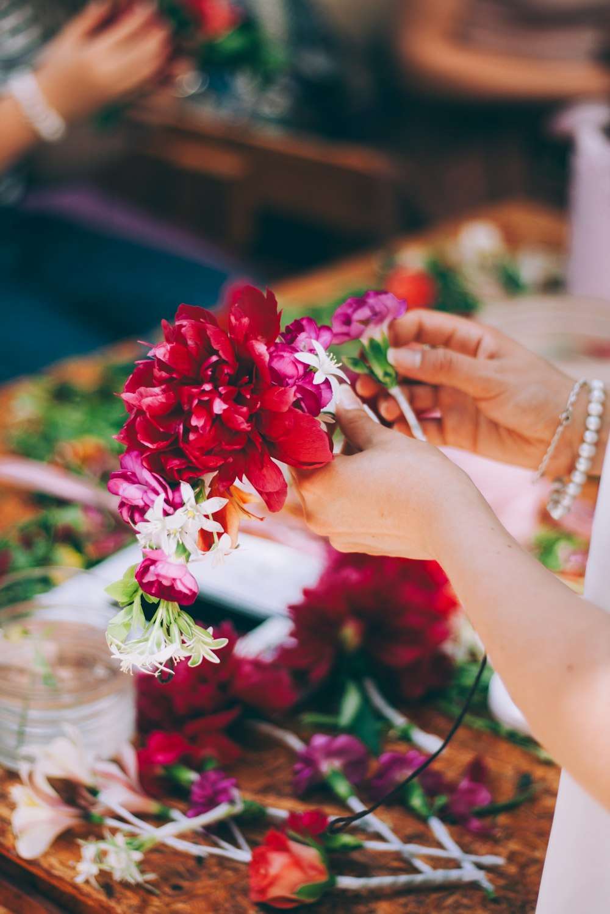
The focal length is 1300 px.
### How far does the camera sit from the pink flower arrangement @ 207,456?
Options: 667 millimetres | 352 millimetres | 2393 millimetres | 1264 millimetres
667 millimetres

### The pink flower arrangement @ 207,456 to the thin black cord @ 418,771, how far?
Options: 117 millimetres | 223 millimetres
223 millimetres

